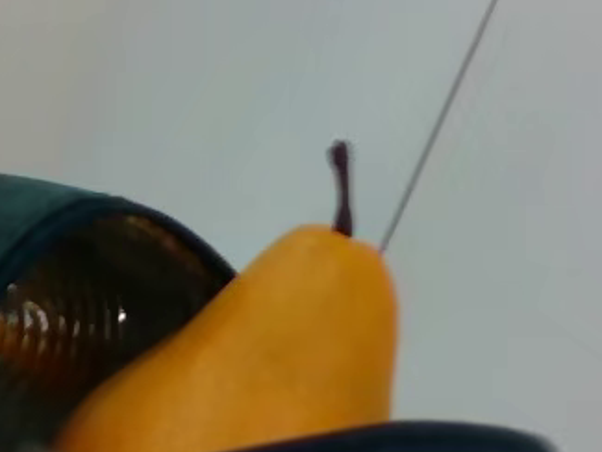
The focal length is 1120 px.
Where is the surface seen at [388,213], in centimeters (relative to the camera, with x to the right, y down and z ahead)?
(3.6, -0.5, 45.8)

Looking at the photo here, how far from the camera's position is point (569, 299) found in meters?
0.388

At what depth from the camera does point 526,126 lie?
0.411 metres

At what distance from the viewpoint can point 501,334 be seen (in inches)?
16.02

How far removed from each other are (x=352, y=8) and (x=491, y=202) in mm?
125

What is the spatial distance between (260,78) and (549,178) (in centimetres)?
18.3

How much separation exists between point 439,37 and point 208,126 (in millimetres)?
156

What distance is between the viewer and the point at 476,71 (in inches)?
17.06

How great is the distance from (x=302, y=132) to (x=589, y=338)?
0.180 meters

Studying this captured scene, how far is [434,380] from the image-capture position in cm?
42.8

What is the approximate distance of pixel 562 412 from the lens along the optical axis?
38.5cm

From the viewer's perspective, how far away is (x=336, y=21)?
50.2 cm

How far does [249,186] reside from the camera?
0.532 meters

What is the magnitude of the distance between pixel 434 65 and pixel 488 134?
4.3cm

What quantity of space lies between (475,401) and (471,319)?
0.030 metres

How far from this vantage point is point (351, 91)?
1.599 feet

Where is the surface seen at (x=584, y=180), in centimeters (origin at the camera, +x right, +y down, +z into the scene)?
(9.7, -1.5, 38.9)

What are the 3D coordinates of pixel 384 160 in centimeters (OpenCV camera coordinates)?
(3.4, -2.7, 46.5)
